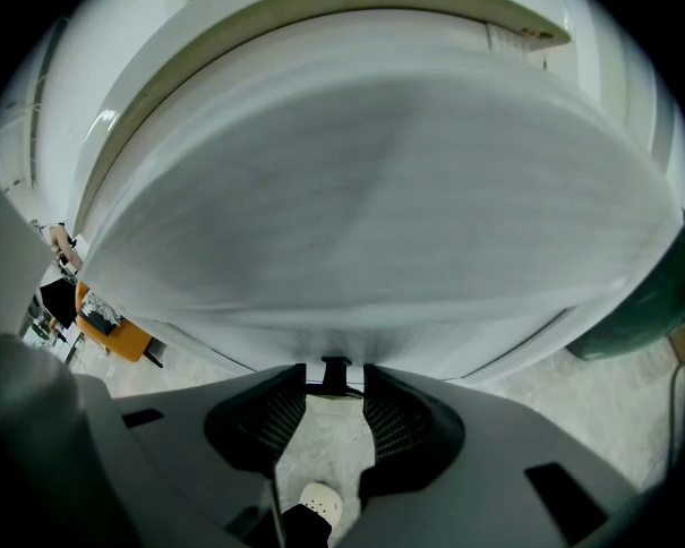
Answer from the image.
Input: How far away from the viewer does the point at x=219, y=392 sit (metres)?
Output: approx. 0.056 metres
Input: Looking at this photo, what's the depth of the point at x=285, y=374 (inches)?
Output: approx. 3.5 inches
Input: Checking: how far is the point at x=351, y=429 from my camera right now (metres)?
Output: approx. 0.423 metres
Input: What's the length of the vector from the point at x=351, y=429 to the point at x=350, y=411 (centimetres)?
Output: approx. 5.9 centimetres
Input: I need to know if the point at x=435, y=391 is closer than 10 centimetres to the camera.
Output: yes
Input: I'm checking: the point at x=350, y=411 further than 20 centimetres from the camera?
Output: yes
